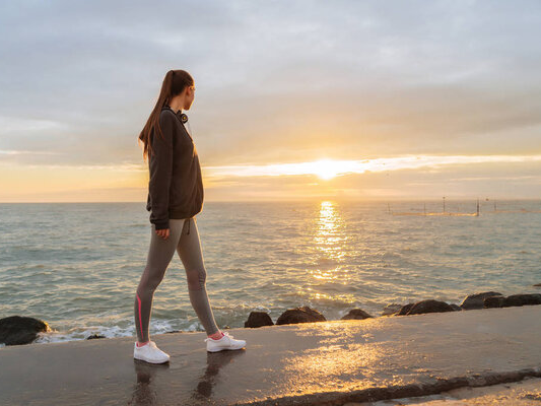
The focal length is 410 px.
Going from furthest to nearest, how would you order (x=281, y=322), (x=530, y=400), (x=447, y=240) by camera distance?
1. (x=447, y=240)
2. (x=281, y=322)
3. (x=530, y=400)

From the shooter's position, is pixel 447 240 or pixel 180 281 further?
pixel 447 240

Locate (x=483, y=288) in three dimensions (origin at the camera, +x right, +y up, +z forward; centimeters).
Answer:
(778, -313, 1508)

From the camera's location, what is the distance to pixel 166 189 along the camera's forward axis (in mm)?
3040

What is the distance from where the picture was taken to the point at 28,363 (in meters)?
3.19

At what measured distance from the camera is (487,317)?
174 inches

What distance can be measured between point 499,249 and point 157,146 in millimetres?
30118

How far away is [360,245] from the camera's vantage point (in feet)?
106

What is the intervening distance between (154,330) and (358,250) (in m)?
20.9

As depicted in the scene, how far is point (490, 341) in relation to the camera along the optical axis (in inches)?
142

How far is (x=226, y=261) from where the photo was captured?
22230 mm

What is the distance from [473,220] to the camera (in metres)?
71.4

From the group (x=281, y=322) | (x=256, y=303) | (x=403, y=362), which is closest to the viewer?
(x=403, y=362)

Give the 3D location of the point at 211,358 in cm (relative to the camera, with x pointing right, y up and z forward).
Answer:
(-47, -126, 331)

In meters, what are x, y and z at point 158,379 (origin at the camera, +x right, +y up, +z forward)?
(-0.79, -1.25, 2.91)

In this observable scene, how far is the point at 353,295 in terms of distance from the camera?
44.7 ft

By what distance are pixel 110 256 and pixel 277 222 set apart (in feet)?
152

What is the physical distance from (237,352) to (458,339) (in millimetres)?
1959

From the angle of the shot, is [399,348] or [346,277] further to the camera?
[346,277]

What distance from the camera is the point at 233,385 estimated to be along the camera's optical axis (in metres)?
2.78

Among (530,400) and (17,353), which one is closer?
(530,400)

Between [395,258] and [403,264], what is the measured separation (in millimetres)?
2494

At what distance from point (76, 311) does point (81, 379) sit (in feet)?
33.4
